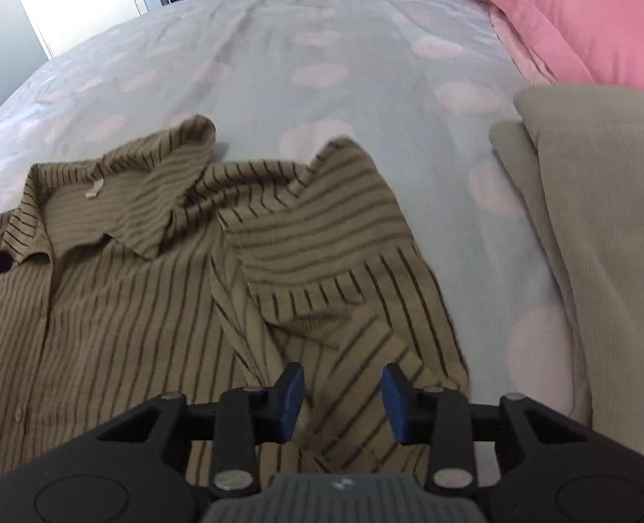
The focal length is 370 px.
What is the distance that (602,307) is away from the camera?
6.10 inches

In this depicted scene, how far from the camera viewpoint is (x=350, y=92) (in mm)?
395

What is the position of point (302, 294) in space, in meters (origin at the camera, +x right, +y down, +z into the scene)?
(-0.013, 0.022, 0.242)

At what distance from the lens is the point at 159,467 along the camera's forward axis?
0.183 feet

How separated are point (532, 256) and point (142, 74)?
686 mm

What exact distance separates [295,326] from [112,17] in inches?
93.55

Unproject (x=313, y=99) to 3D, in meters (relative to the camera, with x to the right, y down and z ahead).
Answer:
(-0.013, -0.186, 0.398)

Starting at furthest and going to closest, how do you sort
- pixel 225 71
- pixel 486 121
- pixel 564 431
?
pixel 225 71
pixel 486 121
pixel 564 431

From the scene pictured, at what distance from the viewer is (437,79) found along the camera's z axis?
39.4 cm

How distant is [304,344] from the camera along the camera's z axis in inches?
8.93

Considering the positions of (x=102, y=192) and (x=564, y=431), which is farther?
(x=102, y=192)

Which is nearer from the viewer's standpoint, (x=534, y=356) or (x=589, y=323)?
(x=589, y=323)

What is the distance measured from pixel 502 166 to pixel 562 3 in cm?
32.6

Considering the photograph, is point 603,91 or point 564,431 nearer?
point 564,431

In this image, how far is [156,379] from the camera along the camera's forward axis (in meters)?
0.233

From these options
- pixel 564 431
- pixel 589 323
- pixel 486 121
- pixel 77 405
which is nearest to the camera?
pixel 564 431

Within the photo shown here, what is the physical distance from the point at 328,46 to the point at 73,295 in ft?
1.534

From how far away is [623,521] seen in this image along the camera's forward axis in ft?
0.106

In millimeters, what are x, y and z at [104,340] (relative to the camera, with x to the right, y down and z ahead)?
(-177, 61, 258)

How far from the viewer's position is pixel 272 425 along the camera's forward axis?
8.5cm

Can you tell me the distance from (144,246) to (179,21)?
81.5cm

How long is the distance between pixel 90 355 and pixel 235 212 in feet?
0.560

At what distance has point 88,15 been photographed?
1.529 meters
